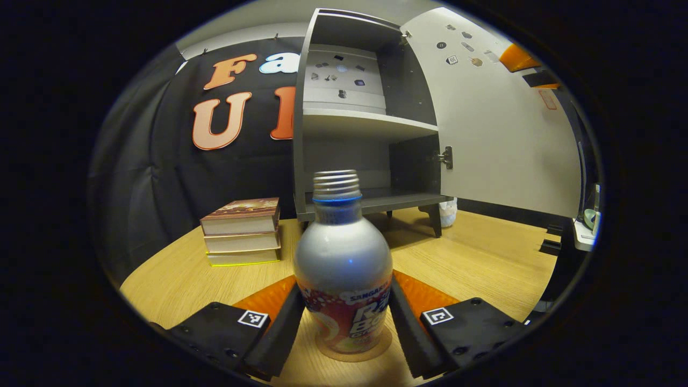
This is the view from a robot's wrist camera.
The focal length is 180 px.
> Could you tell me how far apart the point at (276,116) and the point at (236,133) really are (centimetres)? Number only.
19.7
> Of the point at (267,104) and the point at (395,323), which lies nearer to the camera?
point at (395,323)
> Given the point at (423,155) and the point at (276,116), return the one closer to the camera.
point at (423,155)
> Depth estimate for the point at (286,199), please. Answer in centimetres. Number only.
69.6
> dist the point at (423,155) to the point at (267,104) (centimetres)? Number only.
68.1
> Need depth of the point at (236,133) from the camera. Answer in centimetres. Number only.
59.5
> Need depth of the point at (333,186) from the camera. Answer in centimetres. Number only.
9.1
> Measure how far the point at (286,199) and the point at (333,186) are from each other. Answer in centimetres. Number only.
64.9
